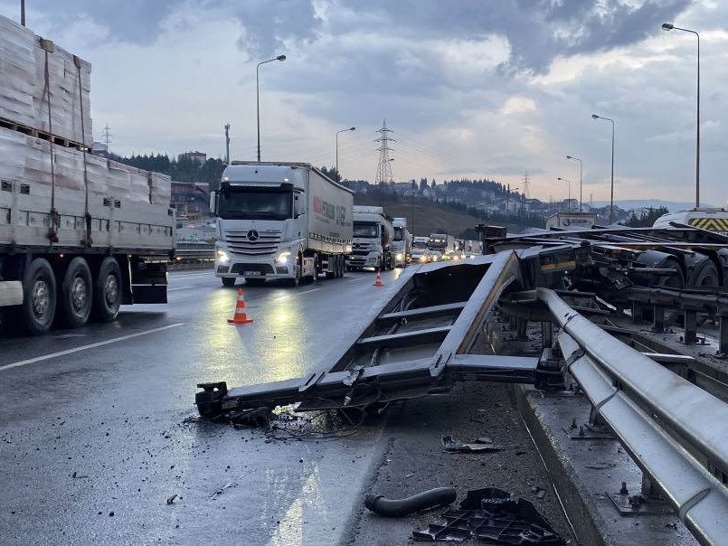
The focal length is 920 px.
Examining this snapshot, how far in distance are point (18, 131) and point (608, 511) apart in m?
11.9

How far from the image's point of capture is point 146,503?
4.93 meters

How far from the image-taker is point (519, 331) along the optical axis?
444 inches

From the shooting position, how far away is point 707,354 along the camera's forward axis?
907 cm

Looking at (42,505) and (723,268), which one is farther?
(723,268)

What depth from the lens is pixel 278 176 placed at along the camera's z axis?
2925 cm

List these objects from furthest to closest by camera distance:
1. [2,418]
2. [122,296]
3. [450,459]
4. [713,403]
[122,296]
[2,418]
[450,459]
[713,403]

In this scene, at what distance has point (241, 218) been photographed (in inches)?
1136

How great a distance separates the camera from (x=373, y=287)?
29523mm

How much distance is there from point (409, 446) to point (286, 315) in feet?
38.2

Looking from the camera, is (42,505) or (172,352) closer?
(42,505)

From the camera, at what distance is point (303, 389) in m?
6.80

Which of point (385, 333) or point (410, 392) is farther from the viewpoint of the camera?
point (385, 333)

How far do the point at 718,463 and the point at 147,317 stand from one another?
15.7 meters

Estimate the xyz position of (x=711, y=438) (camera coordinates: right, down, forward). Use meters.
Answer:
(0.87, 0.42, 2.25)

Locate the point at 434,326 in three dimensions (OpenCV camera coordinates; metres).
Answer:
(0.67, 0.51, 8.65)

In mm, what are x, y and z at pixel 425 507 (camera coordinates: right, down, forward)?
(318, 1209, 4698)

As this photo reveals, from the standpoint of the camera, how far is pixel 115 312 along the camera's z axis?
16.4 m

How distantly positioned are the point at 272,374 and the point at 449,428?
3169 millimetres

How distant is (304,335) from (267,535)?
924 cm

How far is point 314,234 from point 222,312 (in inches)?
572

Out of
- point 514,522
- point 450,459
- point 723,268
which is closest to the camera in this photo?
point 514,522

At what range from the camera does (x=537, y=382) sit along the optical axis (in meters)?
6.65
